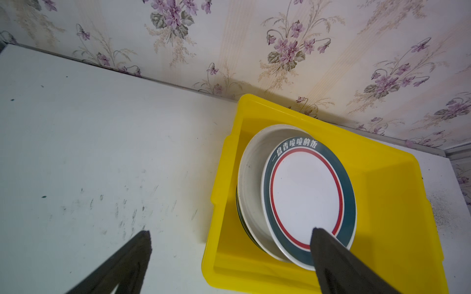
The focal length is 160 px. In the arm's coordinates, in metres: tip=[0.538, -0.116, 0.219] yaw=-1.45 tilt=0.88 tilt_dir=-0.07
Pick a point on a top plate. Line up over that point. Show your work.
Top plate: at (305, 196)
Where the gripper would land: (210, 229)
Error right in the image ≈ 0.158 m
Error up in the image ≈ 0.041 m
Image right, in the arm's axes = (cos(yaw), sin(yaw)) = (cos(-1.45), sin(-1.45)) = (0.121, -0.993)
Image up, in the arm's axes = (-sin(yaw), cos(yaw)) = (0.993, 0.121)
Move = error right × image right + error up × image up = 0.158 × (0.121, -0.993) + 0.041 × (0.993, 0.121) = (0.060, -0.152) m
New position = tip + move = (0.538, -0.116) + (0.060, -0.152) = (0.598, -0.268) m
Distance to move = √(0.060² + (-0.152)²) = 0.163 m
Lined up already (within 0.02 m)? 0.163 ≥ 0.02, so no
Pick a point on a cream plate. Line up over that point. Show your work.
Cream plate: at (255, 162)
Where the gripper would land: (210, 229)
Error right in the image ≈ 0.068 m
Error up in the image ≈ 0.086 m
Image right, in the arm's axes = (cos(yaw), sin(yaw)) = (cos(-1.45), sin(-1.45)) = (0.121, -0.993)
Image up, in the arm's axes = (-sin(yaw), cos(yaw)) = (0.993, 0.121)
Move = error right × image right + error up × image up = 0.068 × (0.121, -0.993) + 0.086 × (0.993, 0.121) = (0.094, -0.057) m
New position = tip + move = (0.538, -0.116) + (0.094, -0.057) = (0.632, -0.173) m
Distance to move = √(0.094² + (-0.057)²) = 0.110 m
Lined up already (within 0.02 m)? 0.110 ≥ 0.02, so no
